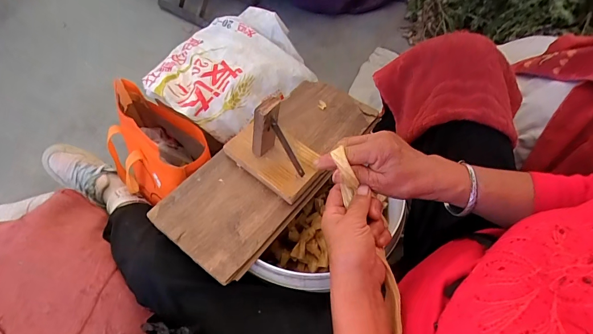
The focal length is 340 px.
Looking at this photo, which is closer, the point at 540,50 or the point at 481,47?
the point at 481,47

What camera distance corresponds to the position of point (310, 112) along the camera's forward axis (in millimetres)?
588

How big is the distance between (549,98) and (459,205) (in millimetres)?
404

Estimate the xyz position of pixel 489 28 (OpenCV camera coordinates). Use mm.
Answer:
(652, -466, 1132)

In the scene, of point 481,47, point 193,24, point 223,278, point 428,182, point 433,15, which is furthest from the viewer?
point 433,15

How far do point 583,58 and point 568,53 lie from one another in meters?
0.025

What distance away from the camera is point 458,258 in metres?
0.363

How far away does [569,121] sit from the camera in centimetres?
59.7

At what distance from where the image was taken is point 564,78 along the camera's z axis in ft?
2.056

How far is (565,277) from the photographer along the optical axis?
210 mm

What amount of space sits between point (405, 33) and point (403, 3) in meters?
0.370

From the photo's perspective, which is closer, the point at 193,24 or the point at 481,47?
the point at 481,47

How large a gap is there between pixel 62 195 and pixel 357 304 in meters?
0.598

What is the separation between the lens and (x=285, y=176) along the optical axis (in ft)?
1.606

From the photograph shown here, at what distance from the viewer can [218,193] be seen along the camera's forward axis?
0.494m

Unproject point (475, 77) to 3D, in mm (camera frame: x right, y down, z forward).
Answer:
(258, -129, 484)

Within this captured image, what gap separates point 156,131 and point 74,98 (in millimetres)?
394

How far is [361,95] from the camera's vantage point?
1117 mm

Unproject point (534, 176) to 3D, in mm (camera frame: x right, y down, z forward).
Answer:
(281, 12, 397)

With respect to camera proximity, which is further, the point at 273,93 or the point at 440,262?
the point at 273,93

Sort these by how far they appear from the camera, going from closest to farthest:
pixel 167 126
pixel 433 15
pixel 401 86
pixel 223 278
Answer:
pixel 223 278 → pixel 401 86 → pixel 167 126 → pixel 433 15

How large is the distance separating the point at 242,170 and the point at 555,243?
0.386m

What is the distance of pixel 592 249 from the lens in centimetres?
22.3
